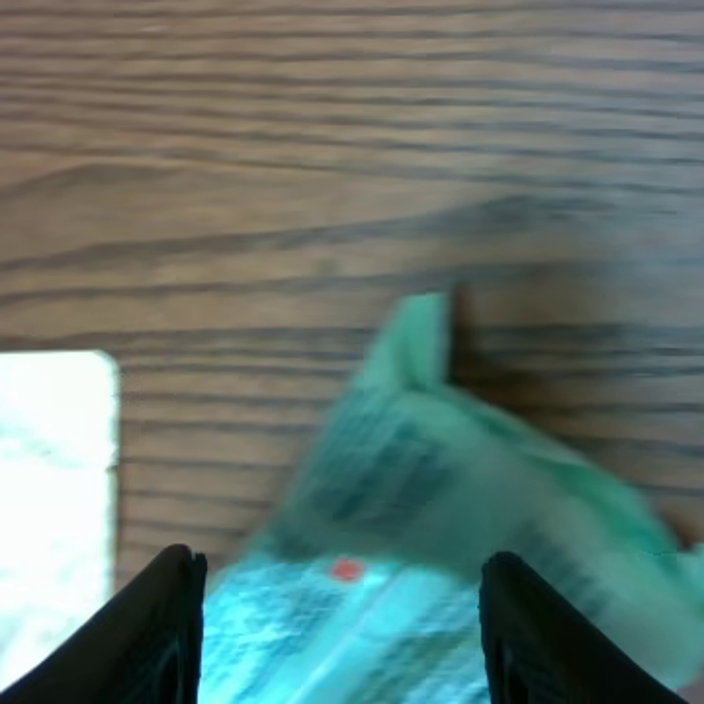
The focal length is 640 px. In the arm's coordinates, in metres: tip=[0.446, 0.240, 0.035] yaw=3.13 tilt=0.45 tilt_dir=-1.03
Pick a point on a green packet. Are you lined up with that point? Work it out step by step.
Green packet: pixel (435, 485)
Where the gripper would land: (382, 542)
Error right in the picture ≈ 0.010 m
Error up in the picture ≈ 0.010 m
Picture right, in the arm's axes = (cos(yaw), sin(yaw)) = (cos(3.13), sin(3.13)) = (-1.000, 0.012)
Picture up, in the arm's axes = (-sin(yaw), cos(yaw)) = (-0.012, -1.000)
Move = error right × picture right + error up × picture up = 0.010 × (-1.000, 0.012) + 0.010 × (-0.012, -1.000) = (-0.010, -0.010) m
Target = tip + move = (0.446, 0.240) + (-0.010, -0.010) = (0.436, 0.230) m
Distance to move = √((-0.010)² + (-0.010)²) = 0.014 m
Lined up (within 0.02 m)? 0.014 < 0.02, so yes
